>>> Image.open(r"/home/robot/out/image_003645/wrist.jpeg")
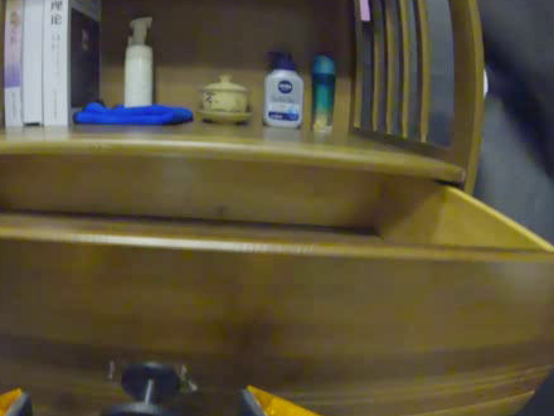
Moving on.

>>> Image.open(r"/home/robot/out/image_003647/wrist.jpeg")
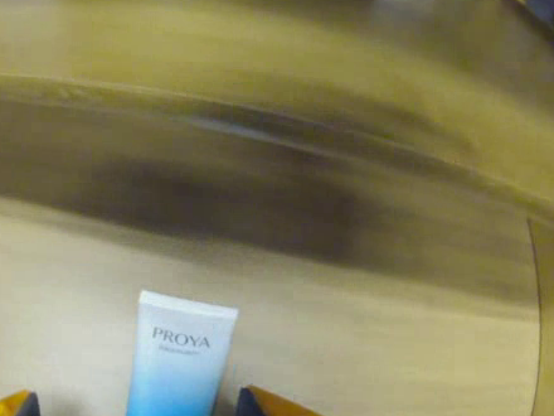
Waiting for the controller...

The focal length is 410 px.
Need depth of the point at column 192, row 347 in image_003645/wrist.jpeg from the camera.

14.2 cm.

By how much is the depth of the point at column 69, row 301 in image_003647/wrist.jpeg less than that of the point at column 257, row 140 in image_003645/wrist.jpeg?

20.8 cm.

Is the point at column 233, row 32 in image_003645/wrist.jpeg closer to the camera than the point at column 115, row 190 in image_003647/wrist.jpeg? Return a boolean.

False

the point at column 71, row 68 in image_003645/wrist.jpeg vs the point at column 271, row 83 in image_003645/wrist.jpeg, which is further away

The point at column 271, row 83 in image_003645/wrist.jpeg.

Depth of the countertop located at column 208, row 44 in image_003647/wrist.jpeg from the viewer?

11.4 cm.

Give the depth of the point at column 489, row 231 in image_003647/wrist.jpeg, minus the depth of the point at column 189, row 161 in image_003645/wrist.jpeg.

-15.5 cm.

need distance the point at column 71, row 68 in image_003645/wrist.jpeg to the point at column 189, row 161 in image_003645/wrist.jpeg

23.1 cm.

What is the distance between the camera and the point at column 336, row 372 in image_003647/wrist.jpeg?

20.0 cm.

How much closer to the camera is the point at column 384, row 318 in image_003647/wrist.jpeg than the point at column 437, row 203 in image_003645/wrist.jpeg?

14.4 cm.

